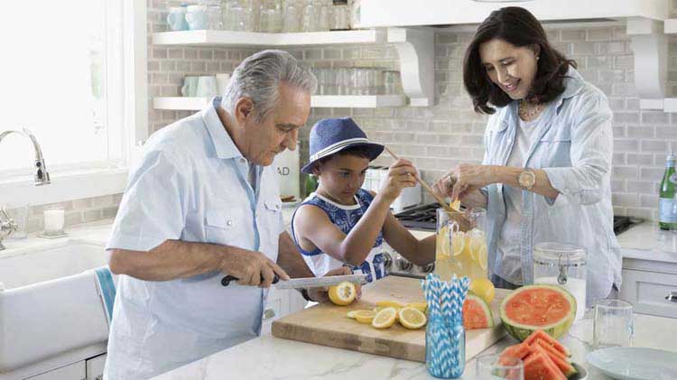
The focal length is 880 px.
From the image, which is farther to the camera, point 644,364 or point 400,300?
point 400,300

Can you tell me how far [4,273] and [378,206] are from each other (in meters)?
1.81

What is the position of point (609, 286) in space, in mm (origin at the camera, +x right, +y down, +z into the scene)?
(933, 332, 3010)

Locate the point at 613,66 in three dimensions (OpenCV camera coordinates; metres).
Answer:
(1.34, -0.60, 4.27)

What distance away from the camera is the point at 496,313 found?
7.73 ft

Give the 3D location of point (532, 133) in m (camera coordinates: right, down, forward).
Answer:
(0.68, -0.20, 3.07)

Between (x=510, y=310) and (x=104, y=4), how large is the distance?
309 centimetres

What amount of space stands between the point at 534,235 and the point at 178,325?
1.31 metres

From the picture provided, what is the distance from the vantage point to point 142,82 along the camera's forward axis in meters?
4.61

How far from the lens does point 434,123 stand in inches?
191

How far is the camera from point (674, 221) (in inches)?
159

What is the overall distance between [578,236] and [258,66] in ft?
4.39

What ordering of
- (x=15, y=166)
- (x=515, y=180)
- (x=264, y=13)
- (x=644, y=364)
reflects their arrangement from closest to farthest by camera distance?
(x=644, y=364), (x=515, y=180), (x=15, y=166), (x=264, y=13)

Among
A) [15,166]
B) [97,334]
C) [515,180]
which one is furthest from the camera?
[15,166]

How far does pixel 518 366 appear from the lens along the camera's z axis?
64.5 inches

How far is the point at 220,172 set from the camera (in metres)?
2.37

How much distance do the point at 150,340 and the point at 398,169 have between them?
920 millimetres

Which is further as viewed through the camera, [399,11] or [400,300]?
[399,11]

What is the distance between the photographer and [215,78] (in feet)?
15.6

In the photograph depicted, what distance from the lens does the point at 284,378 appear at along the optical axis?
1934 mm

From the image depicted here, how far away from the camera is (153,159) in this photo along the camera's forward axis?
7.31 feet

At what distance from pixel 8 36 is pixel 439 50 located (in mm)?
2196

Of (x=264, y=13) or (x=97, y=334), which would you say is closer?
(x=97, y=334)
